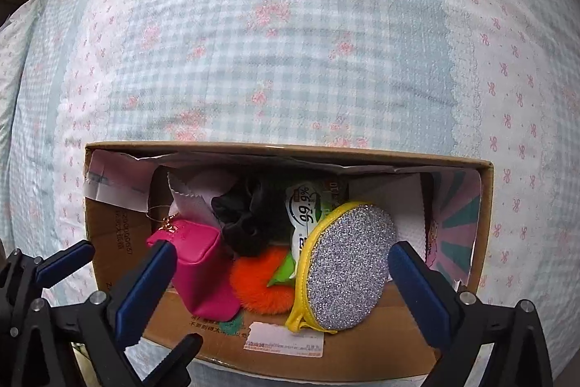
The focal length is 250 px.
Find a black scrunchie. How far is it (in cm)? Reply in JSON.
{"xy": [249, 210], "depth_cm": 17.8}
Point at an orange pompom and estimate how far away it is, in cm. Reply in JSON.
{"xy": [251, 274], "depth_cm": 20.2}
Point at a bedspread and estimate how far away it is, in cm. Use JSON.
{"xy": [390, 19], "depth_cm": 21.0}
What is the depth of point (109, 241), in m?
0.20
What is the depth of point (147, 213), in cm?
25.1
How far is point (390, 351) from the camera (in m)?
0.15
